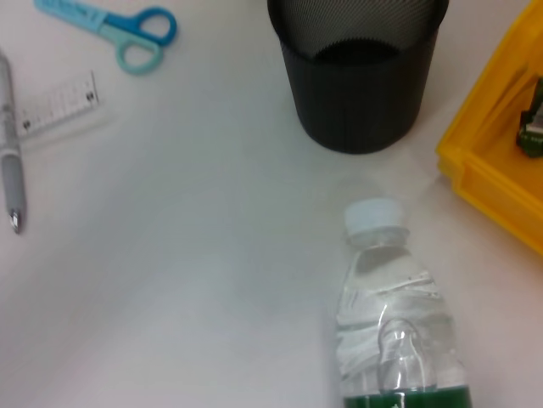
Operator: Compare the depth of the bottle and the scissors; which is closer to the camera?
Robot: The bottle.
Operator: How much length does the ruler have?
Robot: Approximately 6.0 centimeters.
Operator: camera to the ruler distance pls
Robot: Approximately 36.9 centimeters.
